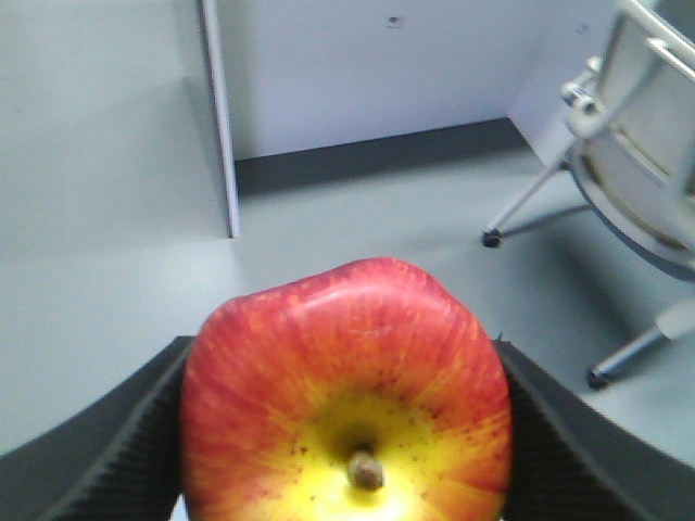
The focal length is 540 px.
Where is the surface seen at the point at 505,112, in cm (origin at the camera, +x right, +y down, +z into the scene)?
(60.4, -49.3, 202.9)

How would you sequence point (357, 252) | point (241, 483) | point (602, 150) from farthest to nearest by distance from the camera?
point (357, 252), point (602, 150), point (241, 483)

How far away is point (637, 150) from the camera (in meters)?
1.060

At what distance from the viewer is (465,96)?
1.895 meters

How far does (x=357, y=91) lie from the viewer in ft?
5.665

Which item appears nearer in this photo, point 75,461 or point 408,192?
point 75,461

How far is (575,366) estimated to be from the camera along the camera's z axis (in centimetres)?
145.1

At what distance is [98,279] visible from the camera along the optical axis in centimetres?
146.3

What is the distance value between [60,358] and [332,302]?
143.3 centimetres

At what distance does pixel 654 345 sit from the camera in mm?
1495

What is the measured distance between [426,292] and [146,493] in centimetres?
6.2

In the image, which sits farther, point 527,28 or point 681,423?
point 527,28

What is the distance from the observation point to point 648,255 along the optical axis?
3.828 ft

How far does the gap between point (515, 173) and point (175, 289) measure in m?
1.193

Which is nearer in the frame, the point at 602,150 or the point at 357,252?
the point at 602,150

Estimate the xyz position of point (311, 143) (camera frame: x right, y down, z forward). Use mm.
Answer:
(-119, -343, 1857)

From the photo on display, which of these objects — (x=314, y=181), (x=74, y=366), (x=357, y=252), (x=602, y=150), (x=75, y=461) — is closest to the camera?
(x=75, y=461)

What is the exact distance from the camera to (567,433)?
86mm

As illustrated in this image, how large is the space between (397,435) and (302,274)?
1.448 metres

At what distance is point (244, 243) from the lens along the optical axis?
1.585 metres

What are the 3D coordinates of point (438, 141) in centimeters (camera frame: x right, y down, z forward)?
(33.6, -36.6, 193.9)

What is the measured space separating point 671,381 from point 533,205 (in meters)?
0.651

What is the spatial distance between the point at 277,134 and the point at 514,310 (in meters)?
0.930
